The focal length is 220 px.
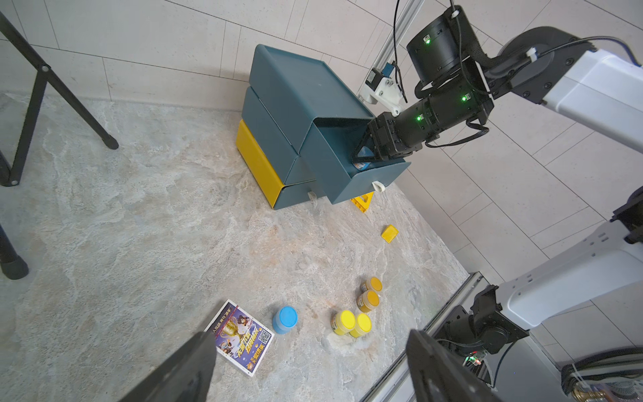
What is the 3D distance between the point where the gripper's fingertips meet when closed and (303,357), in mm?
301

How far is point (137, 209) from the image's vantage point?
0.360 metres

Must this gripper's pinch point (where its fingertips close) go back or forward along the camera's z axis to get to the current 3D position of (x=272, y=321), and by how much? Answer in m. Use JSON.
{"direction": "forward", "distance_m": 0.250}

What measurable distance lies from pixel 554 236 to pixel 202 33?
0.939 meters

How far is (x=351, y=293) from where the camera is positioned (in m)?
0.449

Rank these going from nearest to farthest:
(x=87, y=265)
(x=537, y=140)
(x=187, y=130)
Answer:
(x=87, y=265) → (x=187, y=130) → (x=537, y=140)

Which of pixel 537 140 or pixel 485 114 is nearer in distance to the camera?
pixel 485 114

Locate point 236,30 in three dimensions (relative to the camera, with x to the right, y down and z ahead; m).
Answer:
(-0.175, -0.367, 0.499)

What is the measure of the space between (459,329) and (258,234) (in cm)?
44.8

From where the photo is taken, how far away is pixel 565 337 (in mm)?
579

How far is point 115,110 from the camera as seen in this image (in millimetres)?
452

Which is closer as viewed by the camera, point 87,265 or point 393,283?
point 87,265

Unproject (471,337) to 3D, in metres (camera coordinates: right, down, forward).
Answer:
(0.306, 0.239, 0.437)

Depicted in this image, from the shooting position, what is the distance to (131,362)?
0.262 metres

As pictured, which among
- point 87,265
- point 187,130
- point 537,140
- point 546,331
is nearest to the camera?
point 87,265

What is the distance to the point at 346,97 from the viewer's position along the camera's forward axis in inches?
18.82

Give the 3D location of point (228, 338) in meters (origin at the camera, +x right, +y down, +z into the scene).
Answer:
(-0.121, 0.173, 0.312)

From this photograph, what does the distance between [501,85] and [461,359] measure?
0.457m

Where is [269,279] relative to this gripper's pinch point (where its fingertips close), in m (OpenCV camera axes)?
(-0.080, 0.069, 0.296)

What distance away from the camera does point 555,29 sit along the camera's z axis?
236 mm

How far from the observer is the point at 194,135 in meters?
0.504

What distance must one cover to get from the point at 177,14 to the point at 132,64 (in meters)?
0.131

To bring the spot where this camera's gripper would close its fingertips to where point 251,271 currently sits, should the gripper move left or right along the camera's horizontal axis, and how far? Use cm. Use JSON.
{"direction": "left", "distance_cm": 11.0}

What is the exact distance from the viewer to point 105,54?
16.53 inches

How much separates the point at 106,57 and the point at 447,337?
2.790 feet

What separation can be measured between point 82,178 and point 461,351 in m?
0.730
